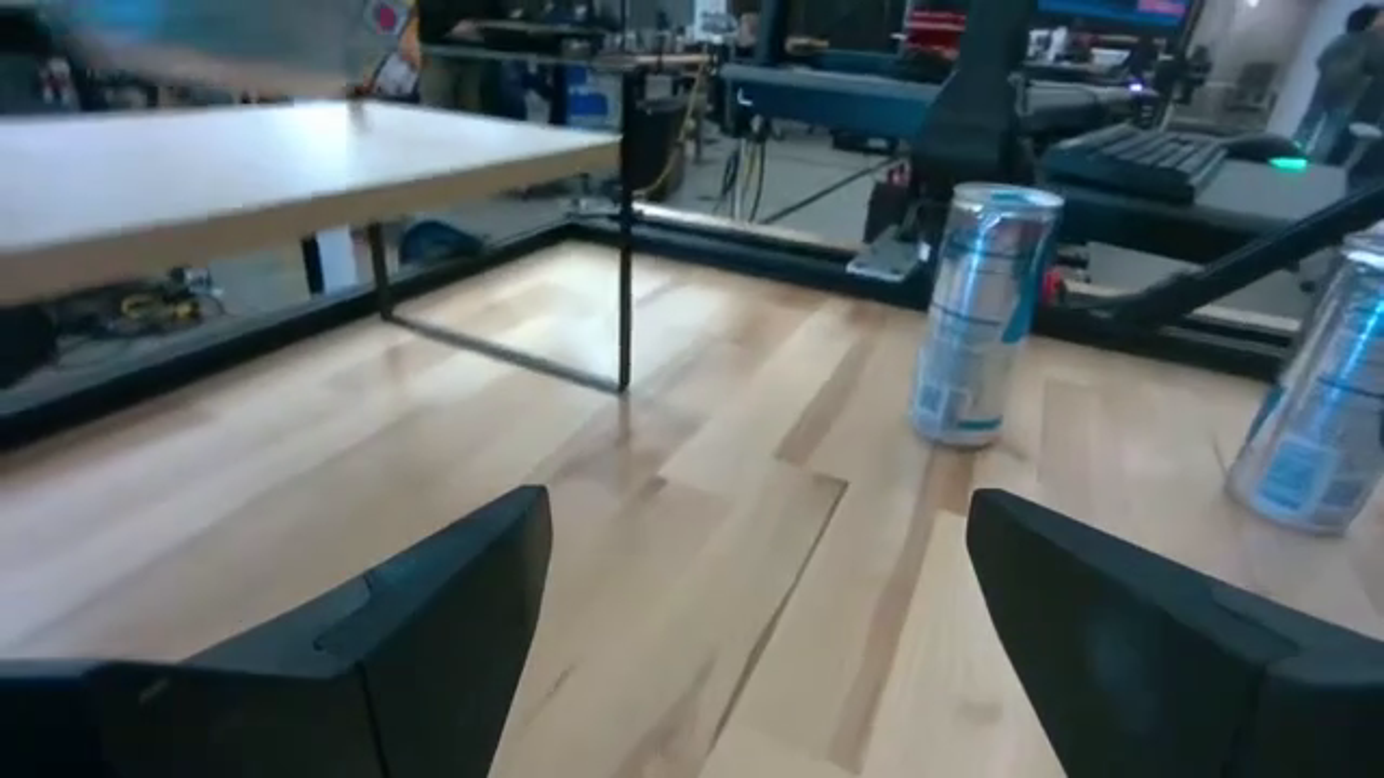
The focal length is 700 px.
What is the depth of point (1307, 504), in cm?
33.0
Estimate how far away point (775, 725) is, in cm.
22.7
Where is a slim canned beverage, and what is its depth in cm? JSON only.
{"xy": [991, 251], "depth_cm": 33.9}
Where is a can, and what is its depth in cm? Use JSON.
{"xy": [1309, 461], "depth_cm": 32.4}
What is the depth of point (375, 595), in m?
0.070
